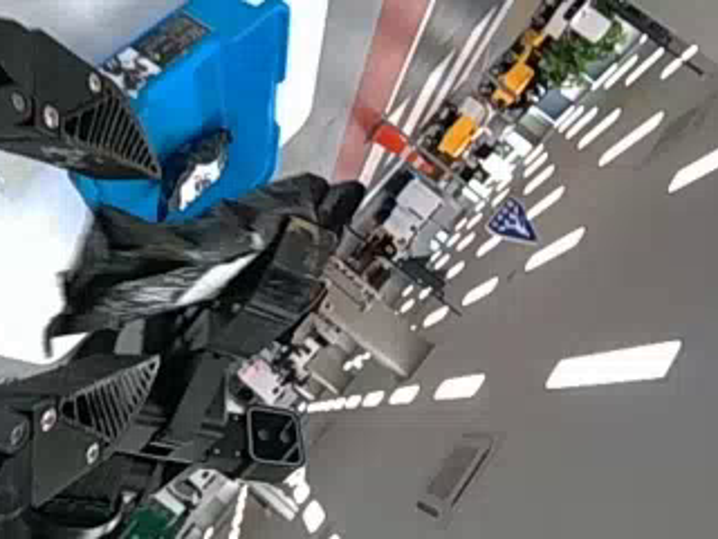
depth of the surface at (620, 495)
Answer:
Somewhere near 269 cm.
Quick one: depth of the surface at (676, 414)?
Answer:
Somewhere near 276 cm.
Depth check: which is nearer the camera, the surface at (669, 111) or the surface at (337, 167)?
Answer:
The surface at (337, 167) is closer.
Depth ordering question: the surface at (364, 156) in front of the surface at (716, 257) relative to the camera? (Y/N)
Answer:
N
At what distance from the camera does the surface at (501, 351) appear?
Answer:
The depth is 536 cm.
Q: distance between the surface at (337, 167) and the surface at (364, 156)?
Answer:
Estimated: 78 cm.
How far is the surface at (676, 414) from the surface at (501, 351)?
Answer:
About 260 cm, straight-line.
